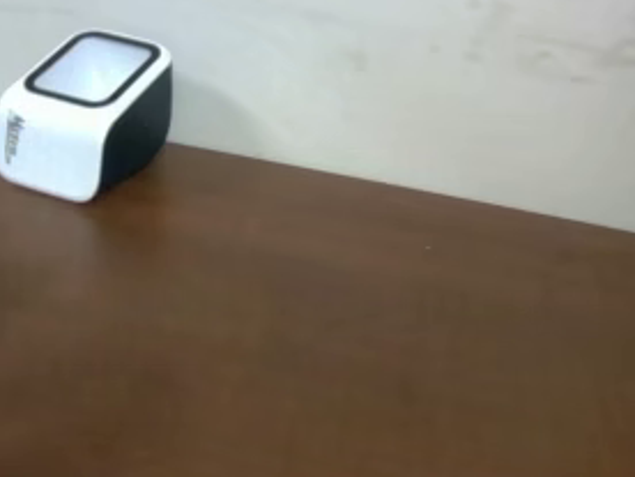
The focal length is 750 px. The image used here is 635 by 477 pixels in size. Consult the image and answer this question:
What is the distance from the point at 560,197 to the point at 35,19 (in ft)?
1.511

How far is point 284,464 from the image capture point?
0.336 m

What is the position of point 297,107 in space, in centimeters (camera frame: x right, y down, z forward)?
(-1.5, -10.8, 62.3)

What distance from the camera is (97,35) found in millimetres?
587

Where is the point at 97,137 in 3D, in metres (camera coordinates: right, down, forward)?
(-0.147, -0.068, 0.510)

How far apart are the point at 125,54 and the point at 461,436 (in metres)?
0.379

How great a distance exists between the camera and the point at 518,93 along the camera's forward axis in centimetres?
58.4

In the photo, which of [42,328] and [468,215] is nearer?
[42,328]

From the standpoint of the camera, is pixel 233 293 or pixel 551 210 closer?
pixel 233 293

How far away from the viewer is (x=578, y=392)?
41.2cm

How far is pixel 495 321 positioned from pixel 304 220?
16.5cm

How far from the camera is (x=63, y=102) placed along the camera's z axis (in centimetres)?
52.5

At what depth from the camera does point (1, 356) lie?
0.379 metres

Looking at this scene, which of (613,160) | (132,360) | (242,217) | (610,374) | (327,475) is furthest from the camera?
(613,160)

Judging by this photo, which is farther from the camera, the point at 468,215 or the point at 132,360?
the point at 468,215

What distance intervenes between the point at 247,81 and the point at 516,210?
9.76 inches

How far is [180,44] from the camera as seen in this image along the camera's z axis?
61.9 cm

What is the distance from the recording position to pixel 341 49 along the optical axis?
0.595 m

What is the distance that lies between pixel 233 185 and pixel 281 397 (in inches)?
9.93

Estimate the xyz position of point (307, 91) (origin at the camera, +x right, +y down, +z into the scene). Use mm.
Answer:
(-8, -120, 616)

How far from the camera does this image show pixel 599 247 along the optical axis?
0.580 meters

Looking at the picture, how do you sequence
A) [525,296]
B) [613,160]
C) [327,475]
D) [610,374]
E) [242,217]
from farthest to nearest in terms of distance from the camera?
1. [613,160]
2. [242,217]
3. [525,296]
4. [610,374]
5. [327,475]

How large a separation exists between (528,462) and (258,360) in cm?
14.8
